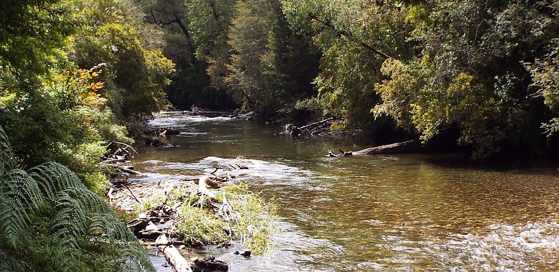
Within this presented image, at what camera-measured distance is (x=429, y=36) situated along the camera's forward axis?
19.4 metres

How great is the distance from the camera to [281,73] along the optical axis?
131ft

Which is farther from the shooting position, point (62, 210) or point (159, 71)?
point (159, 71)

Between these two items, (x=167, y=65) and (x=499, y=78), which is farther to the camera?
(x=167, y=65)

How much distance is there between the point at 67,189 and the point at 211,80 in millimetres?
52291

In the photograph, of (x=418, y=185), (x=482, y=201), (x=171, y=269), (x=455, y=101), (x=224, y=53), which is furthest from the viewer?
(x=224, y=53)

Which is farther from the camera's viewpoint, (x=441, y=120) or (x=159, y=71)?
(x=159, y=71)

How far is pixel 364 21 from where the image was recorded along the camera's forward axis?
24.9 meters

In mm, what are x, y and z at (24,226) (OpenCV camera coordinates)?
(-2295, 815, 4520)

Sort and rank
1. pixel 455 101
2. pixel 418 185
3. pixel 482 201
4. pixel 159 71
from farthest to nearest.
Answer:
pixel 159 71 → pixel 455 101 → pixel 418 185 → pixel 482 201

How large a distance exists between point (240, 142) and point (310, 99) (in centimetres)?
933

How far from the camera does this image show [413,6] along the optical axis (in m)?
22.1

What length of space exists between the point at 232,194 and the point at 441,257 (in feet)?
17.6

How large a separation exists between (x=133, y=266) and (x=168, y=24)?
2498 inches

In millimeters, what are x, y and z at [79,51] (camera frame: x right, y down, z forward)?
(-9667, -4096, 24212)

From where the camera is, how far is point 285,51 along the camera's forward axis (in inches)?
1560

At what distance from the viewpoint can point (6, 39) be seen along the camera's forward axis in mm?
7172

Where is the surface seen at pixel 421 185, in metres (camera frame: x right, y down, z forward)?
(4.28, 1.50, 15.05)

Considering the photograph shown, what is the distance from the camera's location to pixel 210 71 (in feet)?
172

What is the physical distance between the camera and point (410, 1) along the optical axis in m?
22.1

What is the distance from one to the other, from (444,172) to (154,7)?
54.2m

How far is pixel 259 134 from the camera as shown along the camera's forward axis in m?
33.7

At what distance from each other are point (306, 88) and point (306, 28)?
353 inches
